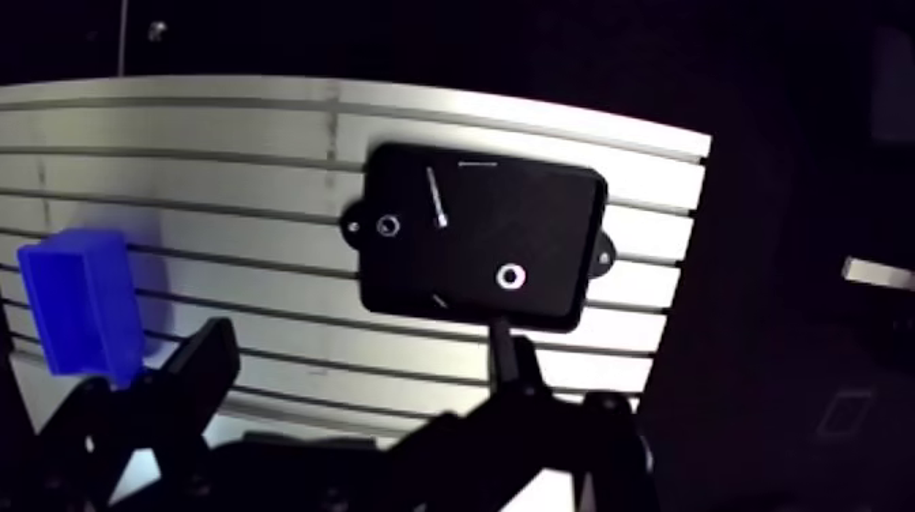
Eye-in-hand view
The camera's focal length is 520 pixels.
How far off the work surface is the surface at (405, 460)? approximately 36.1 cm
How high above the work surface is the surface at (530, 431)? approximately 34.1 cm
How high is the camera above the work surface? approximately 43.4 cm
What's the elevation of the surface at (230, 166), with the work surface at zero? approximately 0.0 cm
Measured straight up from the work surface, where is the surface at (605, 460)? approximately 35.6 cm
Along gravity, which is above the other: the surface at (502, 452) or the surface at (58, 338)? the surface at (502, 452)
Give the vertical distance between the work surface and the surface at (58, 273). approximately 2.9 cm
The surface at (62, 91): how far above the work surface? approximately 0.0 cm
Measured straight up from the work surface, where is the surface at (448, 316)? approximately 1.5 cm
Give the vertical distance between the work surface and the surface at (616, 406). approximately 33.8 cm
